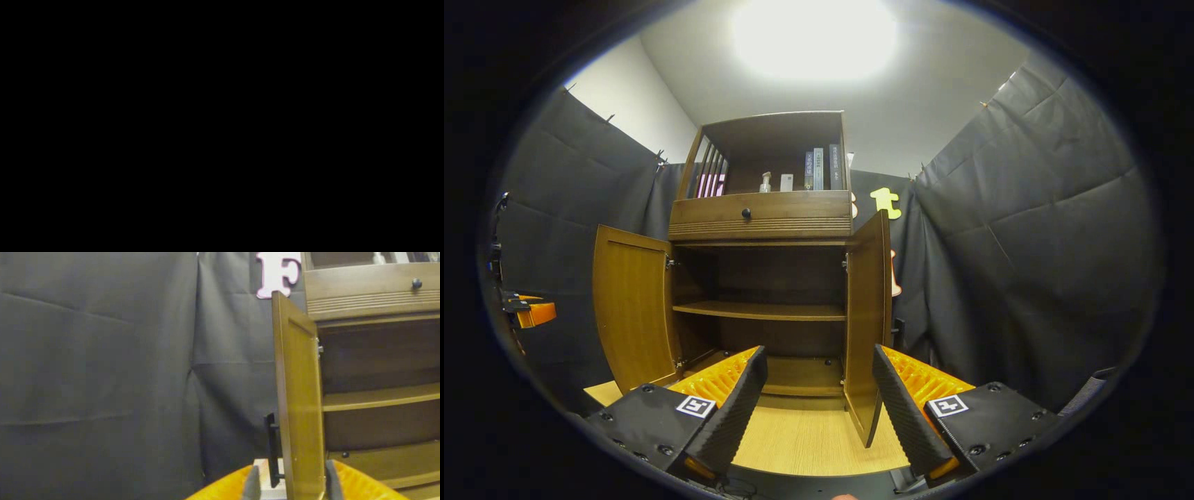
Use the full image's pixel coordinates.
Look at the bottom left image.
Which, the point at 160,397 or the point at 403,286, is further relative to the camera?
the point at 160,397

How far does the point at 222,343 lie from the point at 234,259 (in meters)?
0.635

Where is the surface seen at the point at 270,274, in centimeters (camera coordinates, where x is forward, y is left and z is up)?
(129.4, -27.6, 68.6)

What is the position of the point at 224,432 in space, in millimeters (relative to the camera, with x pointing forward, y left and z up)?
(1268, -12, -342)

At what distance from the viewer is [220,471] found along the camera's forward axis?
4.192 feet

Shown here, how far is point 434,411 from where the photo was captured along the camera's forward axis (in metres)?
0.710

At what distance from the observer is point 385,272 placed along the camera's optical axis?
0.477 meters

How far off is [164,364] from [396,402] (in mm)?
936

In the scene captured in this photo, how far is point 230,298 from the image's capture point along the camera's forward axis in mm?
1323

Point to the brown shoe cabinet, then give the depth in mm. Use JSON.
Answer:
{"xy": [403, 289], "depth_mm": 454}

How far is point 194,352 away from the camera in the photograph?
4.272 feet

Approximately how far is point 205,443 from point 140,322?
30.13 inches

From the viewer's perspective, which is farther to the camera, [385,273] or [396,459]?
[396,459]

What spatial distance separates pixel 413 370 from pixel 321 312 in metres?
0.580

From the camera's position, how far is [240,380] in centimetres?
126.6

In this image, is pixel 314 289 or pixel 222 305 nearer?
pixel 314 289

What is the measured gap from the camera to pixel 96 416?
78.4 centimetres

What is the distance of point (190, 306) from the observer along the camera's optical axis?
1.306 metres
